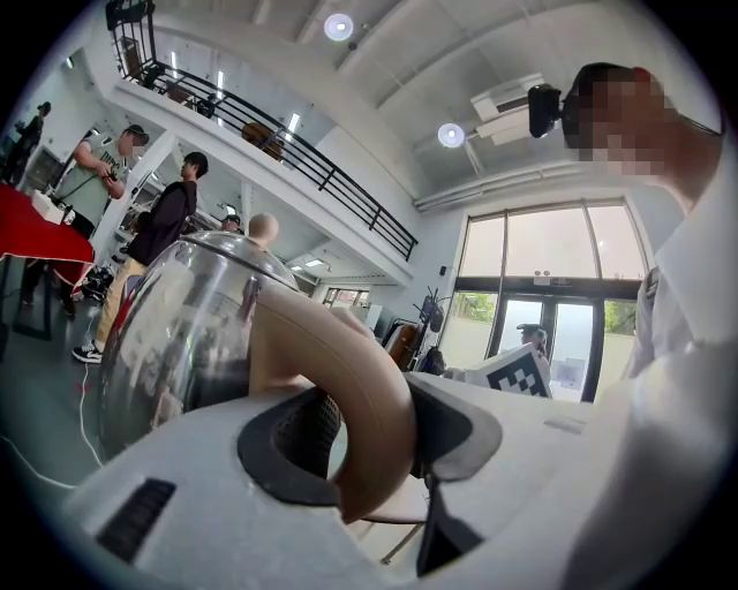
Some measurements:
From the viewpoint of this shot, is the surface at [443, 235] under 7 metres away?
yes

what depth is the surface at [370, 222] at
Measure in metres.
approximately 3.57 metres

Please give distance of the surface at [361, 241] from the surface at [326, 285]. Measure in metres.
approximately 4.12 metres

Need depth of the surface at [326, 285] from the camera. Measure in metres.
approximately 6.95 metres

